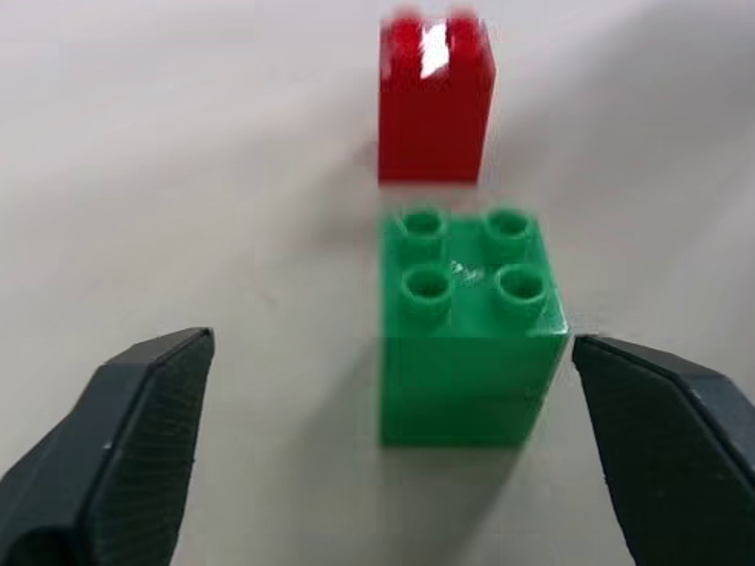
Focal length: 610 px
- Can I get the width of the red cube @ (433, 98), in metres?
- That'd be about 0.035 metres.
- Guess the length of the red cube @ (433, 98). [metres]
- 0.053 metres.
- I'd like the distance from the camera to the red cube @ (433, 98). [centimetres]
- 18.5 centimetres.
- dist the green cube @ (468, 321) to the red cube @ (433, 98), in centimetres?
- Roughly 10.0 centimetres in a straight line.
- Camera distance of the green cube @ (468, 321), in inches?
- 4.4 inches.
